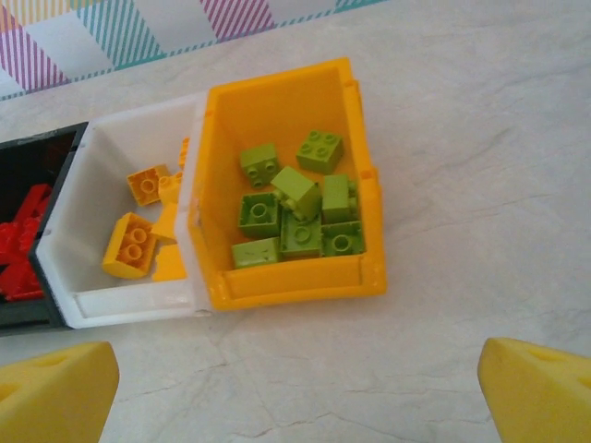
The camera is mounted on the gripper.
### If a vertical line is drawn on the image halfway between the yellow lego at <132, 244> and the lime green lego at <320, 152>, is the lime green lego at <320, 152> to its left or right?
right

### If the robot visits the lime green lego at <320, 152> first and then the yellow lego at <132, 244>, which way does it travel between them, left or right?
left

